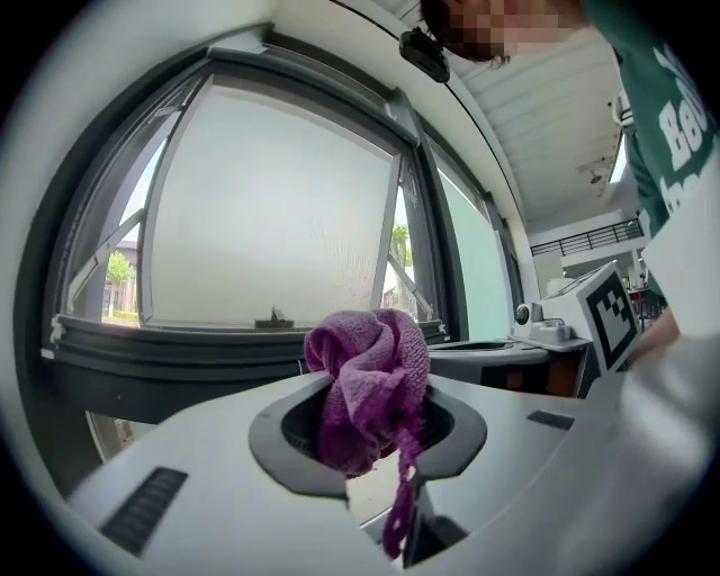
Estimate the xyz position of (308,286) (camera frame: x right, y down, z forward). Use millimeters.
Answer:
(-161, -3, 499)

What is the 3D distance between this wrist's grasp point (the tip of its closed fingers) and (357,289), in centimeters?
48.4

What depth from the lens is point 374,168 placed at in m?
0.593

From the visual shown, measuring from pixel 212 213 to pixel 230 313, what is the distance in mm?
268

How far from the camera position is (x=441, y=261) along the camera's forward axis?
485 millimetres

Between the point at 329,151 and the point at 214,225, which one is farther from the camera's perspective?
the point at 329,151

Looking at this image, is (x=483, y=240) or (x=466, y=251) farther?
(x=483, y=240)

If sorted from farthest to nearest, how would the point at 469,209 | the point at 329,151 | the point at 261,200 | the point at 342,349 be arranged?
the point at 469,209 → the point at 329,151 → the point at 261,200 → the point at 342,349

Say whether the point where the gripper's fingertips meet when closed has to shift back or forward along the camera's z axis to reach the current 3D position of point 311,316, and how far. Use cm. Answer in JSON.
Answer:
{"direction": "forward", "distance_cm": 39.9}

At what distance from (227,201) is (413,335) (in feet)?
1.729

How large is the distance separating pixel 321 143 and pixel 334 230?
316mm

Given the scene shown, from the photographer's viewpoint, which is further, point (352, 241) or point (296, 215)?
point (352, 241)

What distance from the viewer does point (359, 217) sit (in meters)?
0.574

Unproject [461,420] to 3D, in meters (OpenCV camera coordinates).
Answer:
(0.039, 0.052, 0.051)

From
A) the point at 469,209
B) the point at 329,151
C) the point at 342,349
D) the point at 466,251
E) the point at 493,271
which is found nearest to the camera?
the point at 342,349

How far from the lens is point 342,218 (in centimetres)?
54.0

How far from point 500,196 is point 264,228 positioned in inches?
105.31

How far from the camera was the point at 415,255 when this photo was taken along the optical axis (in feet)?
1.810

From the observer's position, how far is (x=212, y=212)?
33.2 cm

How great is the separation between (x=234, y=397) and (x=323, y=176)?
60.0 centimetres

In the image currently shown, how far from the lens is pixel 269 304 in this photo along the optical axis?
440 millimetres

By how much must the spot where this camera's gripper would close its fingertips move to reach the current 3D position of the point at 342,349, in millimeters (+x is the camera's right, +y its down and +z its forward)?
(-18, -22, -28)

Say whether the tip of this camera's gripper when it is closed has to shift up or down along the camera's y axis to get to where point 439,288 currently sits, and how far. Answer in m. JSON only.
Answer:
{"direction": "up", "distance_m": 0.050}

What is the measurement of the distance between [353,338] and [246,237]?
460 mm

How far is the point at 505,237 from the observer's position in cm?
156.2

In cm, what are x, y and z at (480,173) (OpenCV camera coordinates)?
(128.6, -123.4, 141.4)

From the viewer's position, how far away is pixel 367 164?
22.68 inches
